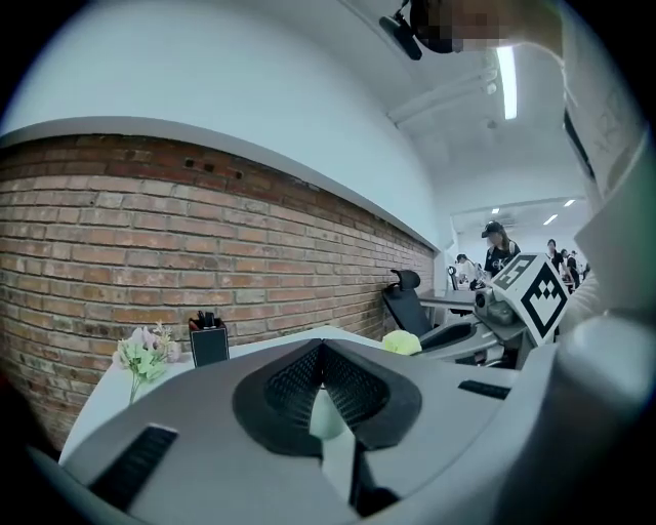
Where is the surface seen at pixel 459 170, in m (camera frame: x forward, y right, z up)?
(2.274, 2.633, 1.845)

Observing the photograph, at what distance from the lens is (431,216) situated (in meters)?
2.047

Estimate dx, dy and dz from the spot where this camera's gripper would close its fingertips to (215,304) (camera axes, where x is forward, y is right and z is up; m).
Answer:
(0.353, -0.399, -0.091)

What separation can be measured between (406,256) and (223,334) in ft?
5.616

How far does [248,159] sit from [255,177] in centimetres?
9.1

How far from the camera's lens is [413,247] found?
1788 mm

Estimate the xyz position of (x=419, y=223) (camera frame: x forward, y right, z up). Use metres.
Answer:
(1.578, 1.037, 0.451)

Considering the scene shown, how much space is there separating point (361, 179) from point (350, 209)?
0.200 m

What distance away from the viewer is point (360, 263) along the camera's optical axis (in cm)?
101.1

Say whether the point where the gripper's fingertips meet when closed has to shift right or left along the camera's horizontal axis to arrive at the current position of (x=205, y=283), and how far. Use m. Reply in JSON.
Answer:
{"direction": "left", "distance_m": 0.424}

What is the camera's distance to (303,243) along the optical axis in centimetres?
72.5

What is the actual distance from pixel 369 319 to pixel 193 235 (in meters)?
1.120

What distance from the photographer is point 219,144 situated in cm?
39.9

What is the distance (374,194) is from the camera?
0.923 meters

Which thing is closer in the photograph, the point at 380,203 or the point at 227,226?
the point at 227,226

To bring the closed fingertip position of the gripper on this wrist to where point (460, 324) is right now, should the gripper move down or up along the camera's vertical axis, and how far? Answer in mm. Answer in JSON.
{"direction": "down", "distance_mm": 29}

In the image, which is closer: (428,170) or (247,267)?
(247,267)

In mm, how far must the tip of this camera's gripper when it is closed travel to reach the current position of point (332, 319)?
764

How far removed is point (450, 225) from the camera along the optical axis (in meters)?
2.492

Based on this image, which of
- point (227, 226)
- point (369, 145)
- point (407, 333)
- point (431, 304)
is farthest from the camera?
point (431, 304)

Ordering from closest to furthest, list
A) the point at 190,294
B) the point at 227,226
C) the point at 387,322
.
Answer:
the point at 190,294 → the point at 227,226 → the point at 387,322

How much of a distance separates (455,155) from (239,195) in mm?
3961

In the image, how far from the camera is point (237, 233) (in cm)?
52.6

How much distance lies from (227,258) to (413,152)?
104.91 inches

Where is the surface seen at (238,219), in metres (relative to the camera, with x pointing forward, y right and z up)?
(0.529, -0.339, 0.163)

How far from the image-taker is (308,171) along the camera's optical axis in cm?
61.6

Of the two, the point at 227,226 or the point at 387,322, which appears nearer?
the point at 227,226
